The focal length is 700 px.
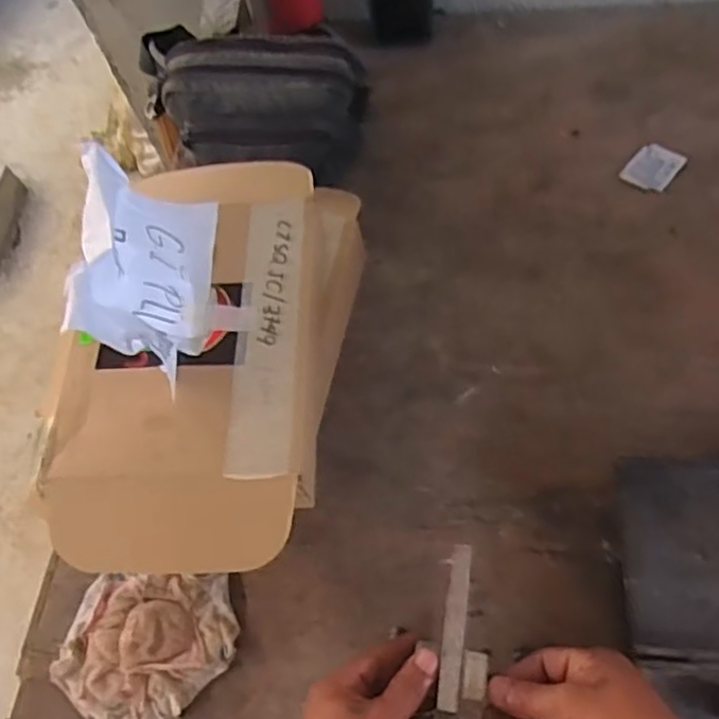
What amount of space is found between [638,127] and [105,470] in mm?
694

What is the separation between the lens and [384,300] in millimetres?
747

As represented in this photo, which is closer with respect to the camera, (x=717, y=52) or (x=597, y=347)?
(x=597, y=347)

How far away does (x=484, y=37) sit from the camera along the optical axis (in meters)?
0.92

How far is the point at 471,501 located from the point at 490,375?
128 mm

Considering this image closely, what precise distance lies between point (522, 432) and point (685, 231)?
0.30 meters

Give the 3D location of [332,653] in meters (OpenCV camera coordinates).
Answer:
(-0.023, 0.252, 0.597)

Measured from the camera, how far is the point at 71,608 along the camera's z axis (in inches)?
25.49

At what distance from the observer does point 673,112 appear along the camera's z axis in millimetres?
819

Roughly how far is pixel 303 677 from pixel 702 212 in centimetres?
61.9

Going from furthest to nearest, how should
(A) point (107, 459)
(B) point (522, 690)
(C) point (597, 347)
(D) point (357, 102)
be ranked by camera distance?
(D) point (357, 102) > (C) point (597, 347) > (A) point (107, 459) > (B) point (522, 690)

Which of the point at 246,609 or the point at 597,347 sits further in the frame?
the point at 597,347

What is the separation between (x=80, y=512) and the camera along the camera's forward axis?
1.723ft

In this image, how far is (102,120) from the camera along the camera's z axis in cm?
215.1

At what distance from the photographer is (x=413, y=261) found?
767 millimetres

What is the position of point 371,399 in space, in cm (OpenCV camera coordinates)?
(1.2, 4.0, 69.6)

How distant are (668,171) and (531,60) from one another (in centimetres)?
24.3

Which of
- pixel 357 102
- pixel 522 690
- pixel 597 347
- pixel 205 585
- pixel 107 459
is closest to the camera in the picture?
pixel 522 690

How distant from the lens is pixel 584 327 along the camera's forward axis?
2.310ft

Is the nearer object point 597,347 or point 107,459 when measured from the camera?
point 107,459

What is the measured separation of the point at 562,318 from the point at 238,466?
376 millimetres

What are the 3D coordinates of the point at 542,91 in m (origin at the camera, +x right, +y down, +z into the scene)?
(0.228, -0.333, 0.867)

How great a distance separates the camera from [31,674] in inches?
24.34
